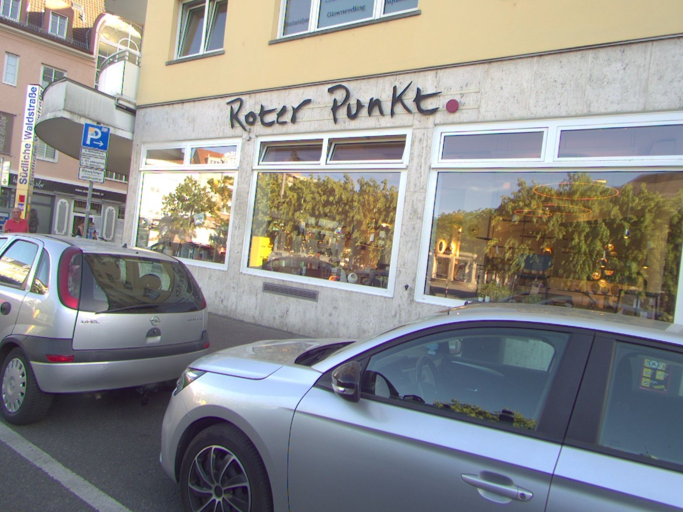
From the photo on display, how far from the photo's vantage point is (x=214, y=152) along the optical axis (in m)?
12.3

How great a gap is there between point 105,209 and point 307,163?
73.6 ft

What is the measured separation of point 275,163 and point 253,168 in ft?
1.61

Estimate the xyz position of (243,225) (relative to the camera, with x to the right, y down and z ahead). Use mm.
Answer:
(-1920, -572, 8275)

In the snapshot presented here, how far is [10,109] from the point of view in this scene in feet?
73.8

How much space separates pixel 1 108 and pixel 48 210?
535cm

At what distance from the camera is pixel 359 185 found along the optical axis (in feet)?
47.8

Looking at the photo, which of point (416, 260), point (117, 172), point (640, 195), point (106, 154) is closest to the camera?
point (416, 260)

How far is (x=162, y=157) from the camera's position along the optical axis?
10546mm

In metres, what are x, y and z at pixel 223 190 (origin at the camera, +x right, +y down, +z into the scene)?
(-4.42, -2.39, 15.89)

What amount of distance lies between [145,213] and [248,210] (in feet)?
11.8

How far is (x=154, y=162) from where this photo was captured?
34.0 feet

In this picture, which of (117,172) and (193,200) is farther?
(117,172)

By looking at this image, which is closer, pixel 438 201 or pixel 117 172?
pixel 438 201

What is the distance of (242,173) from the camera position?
8.36m

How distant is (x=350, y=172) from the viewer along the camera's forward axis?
7.16m

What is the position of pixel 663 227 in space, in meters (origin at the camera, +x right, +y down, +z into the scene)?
(6.10, -0.52, 8.02)

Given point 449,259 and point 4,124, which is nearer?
point 449,259

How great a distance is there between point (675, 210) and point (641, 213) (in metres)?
4.94

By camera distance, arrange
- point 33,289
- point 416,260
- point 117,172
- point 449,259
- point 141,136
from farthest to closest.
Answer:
point 449,259 → point 117,172 → point 141,136 → point 416,260 → point 33,289

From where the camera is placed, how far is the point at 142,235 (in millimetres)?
10265

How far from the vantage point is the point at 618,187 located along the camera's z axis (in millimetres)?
6221

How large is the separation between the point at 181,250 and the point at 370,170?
4.78 metres
